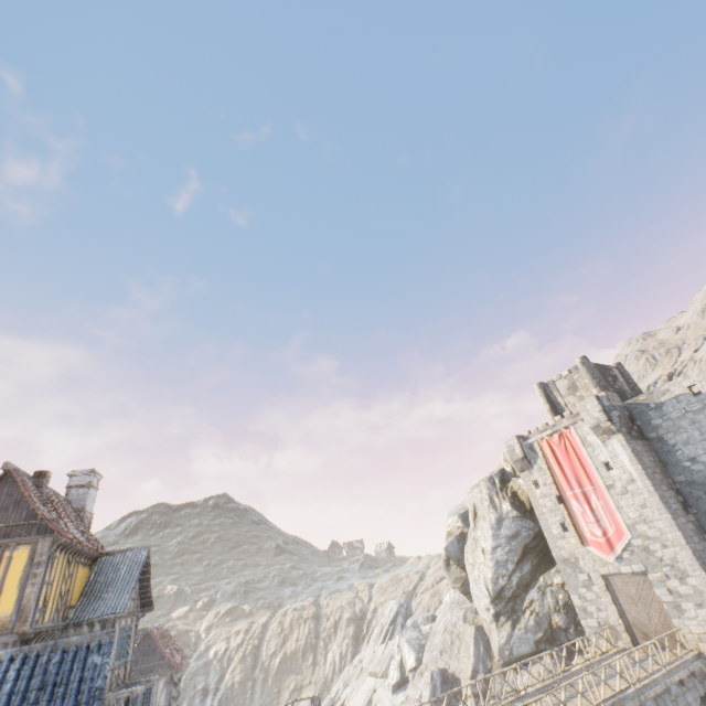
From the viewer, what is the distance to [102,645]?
6.74 m

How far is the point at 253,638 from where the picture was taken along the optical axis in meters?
58.8

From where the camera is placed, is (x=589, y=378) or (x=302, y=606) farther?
(x=302, y=606)

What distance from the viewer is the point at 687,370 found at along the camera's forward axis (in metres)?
55.5

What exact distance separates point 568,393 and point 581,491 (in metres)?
10.1

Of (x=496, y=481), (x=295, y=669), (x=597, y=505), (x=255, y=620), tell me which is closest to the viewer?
(x=597, y=505)

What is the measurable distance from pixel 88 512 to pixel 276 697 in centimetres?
4469

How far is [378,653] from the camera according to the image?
43.5 meters

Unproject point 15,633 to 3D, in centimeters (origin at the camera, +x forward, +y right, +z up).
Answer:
(1262, -1205, -1004)

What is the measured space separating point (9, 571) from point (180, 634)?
64319 mm

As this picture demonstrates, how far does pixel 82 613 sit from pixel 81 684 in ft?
46.3

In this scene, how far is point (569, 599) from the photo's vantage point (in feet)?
89.1

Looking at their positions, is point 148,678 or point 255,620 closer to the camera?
point 148,678

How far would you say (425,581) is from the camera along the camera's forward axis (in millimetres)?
65438

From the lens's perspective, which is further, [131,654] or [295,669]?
[295,669]

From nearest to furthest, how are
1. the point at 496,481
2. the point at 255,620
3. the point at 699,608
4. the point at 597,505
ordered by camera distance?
the point at 699,608, the point at 597,505, the point at 496,481, the point at 255,620

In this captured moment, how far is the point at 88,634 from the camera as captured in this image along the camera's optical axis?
6.77 metres

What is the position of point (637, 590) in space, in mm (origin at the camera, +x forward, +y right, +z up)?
(22547, 18143, -15184)

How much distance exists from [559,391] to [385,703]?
120ft

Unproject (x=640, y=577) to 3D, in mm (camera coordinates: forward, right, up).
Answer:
(22484, 18304, -14299)

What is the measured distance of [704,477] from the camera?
22.4 metres

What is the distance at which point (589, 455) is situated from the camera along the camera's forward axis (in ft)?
84.6

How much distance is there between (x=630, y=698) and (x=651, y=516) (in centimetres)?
1019
